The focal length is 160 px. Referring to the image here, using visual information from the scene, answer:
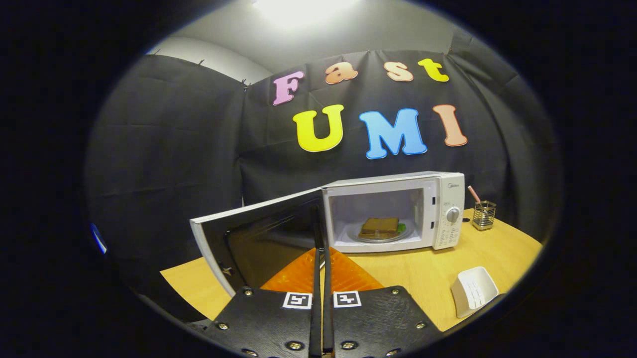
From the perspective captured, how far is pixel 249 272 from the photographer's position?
184mm

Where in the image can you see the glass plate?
[405,233]

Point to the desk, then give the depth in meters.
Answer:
[423, 273], 0.278 meters

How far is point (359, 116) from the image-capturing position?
32.44 inches

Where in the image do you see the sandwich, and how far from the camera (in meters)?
[380,227], 0.460 meters

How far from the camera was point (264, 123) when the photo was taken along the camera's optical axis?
40.63 inches

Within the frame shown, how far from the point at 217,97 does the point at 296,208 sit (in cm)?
120.3

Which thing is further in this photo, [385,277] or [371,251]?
[371,251]

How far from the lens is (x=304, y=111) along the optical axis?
36.80 inches

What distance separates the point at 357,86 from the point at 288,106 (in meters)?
0.478

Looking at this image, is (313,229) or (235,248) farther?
(313,229)

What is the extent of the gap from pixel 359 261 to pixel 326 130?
0.783 meters

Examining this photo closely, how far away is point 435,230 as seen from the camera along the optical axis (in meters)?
0.359

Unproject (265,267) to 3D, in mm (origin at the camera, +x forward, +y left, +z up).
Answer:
(218, 94, -151)

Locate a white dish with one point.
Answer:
(474, 290)

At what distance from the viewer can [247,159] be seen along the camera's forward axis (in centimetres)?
108.2

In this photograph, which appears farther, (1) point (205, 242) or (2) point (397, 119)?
(2) point (397, 119)

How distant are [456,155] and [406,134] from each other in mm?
319

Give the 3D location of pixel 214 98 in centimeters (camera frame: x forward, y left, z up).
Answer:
(82.0, 79.9, 73.4)

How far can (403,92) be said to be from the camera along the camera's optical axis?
2.377 ft

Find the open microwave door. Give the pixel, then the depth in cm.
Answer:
(259, 238), 21.8 cm

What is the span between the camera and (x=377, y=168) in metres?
0.818
